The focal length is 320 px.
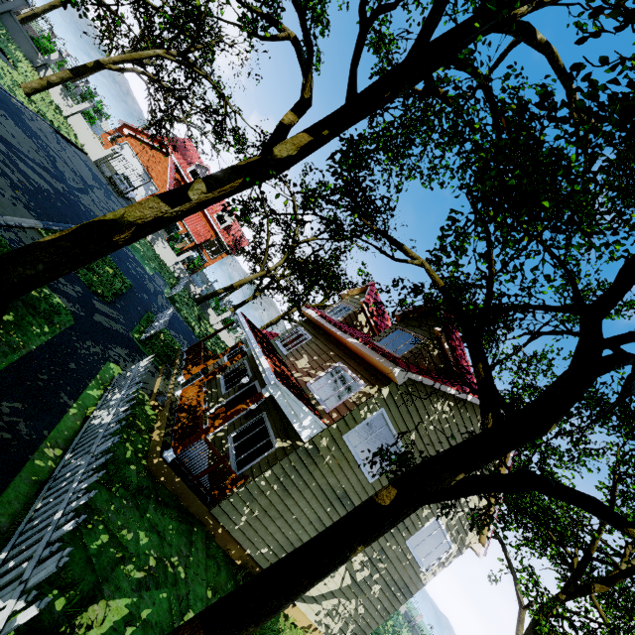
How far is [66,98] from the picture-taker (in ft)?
78.2

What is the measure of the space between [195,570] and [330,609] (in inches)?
235

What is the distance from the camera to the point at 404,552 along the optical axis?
10508 millimetres

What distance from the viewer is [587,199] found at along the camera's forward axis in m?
6.98

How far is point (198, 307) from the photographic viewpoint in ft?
95.8

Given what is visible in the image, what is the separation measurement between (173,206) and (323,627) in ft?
42.7

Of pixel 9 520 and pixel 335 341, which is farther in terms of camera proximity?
pixel 335 341

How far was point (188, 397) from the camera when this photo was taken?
976 centimetres

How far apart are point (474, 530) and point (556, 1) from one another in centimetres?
1684

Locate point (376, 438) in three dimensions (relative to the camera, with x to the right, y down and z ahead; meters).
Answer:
(1.70, 3.47, 9.13)

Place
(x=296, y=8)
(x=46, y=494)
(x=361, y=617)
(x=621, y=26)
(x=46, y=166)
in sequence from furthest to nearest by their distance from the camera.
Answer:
(x=46, y=166), (x=361, y=617), (x=296, y=8), (x=46, y=494), (x=621, y=26)

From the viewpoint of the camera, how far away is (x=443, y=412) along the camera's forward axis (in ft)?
31.9

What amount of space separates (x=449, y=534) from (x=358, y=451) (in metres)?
5.53

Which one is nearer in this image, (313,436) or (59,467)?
(59,467)

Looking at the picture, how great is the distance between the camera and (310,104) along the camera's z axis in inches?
333

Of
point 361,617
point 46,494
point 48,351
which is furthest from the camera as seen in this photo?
point 361,617

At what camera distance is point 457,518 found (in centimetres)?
1107

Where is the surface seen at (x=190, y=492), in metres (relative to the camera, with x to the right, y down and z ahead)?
(-3.02, 4.18, 7.57)

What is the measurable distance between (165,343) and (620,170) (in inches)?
588

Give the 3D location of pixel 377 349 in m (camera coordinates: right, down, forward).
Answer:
(1.81, 0.97, 9.55)

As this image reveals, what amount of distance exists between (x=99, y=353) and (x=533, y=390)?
98.0ft

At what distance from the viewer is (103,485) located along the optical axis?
18.5 feet

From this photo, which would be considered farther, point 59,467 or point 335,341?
point 335,341
